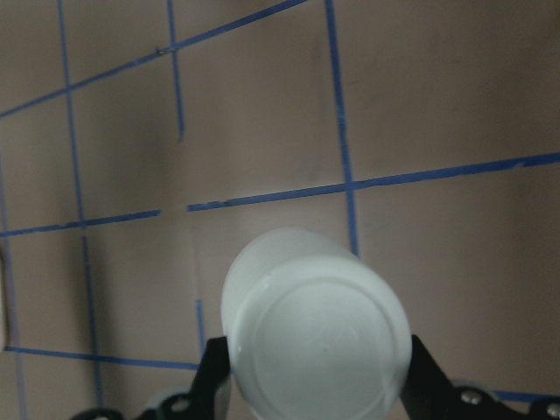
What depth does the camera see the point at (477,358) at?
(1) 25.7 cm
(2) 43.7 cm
2

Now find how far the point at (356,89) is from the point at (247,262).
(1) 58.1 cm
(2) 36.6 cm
2

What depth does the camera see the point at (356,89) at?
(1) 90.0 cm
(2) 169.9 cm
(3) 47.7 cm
3

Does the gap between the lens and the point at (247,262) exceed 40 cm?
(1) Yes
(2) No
2

